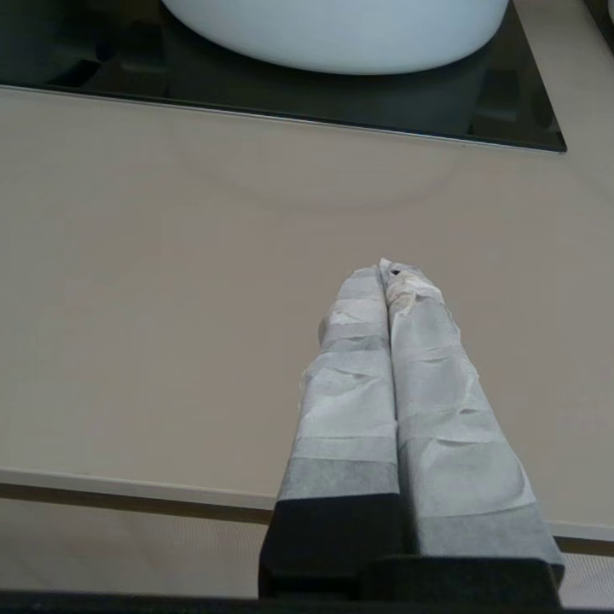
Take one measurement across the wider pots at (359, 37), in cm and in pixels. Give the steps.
True size ≈ 24.3 cm
Endpoints: (205, 37), (491, 37)
Apparent size = 491 - 205 = 286 px
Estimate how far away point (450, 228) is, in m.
0.351
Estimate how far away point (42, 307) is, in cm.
29.2
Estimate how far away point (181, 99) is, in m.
0.418
